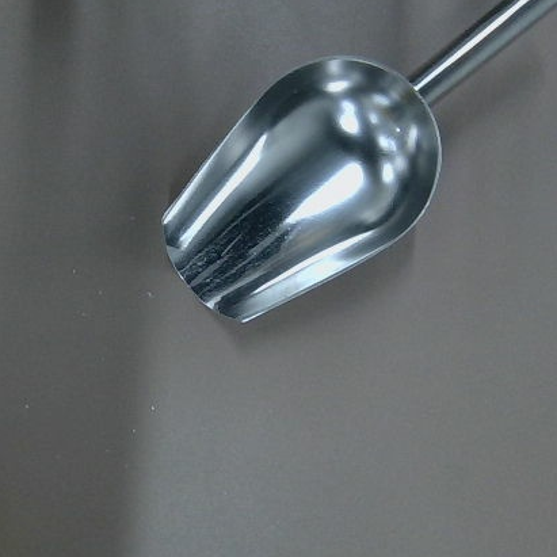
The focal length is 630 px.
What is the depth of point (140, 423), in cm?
35.0
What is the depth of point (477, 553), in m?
0.345
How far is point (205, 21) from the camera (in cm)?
34.5
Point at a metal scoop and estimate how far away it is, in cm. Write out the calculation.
Location: (320, 178)
Opposite edges: (319, 61), (436, 177)
Size in the image = sqrt((436 - 319)**2 + (177 - 61)**2) = 165 px
True size ~ 8.1 cm
Distance = focal length * true size / size in the image = 630 * 8.1 / 165 = 30.9 cm
